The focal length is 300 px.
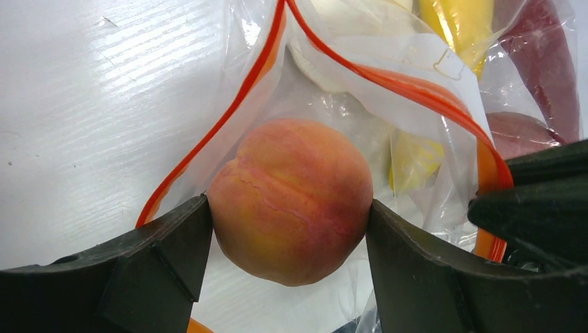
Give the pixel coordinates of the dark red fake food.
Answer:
(548,76)

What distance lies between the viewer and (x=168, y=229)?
99mm

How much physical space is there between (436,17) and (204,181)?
167 mm

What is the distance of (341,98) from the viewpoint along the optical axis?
188 millimetres

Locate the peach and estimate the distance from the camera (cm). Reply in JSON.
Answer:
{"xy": [291, 184], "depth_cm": 12.2}

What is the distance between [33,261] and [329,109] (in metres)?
0.185

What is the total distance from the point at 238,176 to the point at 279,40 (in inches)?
3.38

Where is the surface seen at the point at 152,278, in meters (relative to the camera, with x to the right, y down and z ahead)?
(-0.042, 0.031, 0.087)

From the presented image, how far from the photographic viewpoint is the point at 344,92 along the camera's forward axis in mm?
185

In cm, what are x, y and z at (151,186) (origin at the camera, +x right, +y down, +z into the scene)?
(-8.2, 0.9, 16.7)

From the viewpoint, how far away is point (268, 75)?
170 millimetres

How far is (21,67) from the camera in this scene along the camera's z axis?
0.444 feet

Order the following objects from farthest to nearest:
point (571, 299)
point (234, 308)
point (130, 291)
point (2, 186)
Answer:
point (234, 308)
point (2, 186)
point (130, 291)
point (571, 299)

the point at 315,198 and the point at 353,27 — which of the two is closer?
the point at 315,198

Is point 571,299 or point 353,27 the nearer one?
point 571,299

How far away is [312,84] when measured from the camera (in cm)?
18.0

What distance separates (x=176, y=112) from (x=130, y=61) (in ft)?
0.105

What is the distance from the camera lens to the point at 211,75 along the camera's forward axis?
16.1 cm

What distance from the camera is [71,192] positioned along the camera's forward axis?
0.155m
